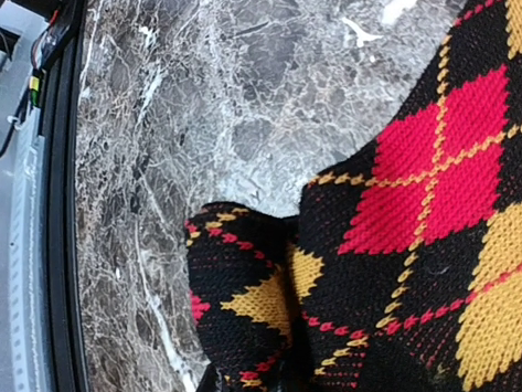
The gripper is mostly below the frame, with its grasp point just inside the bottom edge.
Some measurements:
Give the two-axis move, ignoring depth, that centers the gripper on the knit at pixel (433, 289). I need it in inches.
1.5 in to the right and 1.5 in up should do it.
